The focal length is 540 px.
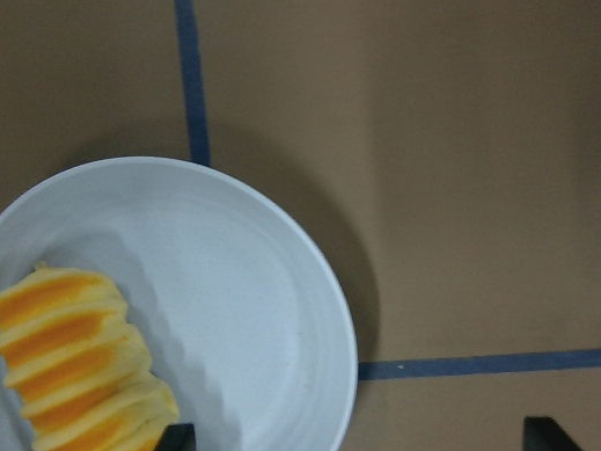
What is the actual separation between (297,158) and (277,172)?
0.47 inches

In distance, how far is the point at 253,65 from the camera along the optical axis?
261 mm

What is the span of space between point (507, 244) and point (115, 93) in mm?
207

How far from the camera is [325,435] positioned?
0.261 metres

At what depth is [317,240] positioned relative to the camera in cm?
27.2

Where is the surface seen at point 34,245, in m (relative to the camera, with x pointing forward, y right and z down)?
(0.272, -0.133, 0.010)

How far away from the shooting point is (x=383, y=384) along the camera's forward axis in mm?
281

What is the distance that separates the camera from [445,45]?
0.251 m

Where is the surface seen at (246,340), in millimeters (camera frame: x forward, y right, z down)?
(282, -28, 60)

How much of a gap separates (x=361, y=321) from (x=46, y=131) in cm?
18.6

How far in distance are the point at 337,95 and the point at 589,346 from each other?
178 mm

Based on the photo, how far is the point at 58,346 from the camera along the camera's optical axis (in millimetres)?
248

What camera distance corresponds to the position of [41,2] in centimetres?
26.5

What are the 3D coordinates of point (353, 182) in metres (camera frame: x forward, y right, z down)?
(0.265, 0.026, -0.021)

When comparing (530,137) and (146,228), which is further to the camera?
(146,228)

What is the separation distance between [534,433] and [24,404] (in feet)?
0.721

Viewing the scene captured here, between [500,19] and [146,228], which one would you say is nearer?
[500,19]

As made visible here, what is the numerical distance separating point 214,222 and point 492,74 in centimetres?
15.0

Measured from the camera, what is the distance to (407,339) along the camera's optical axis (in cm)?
27.5

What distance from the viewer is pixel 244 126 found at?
0.266 meters
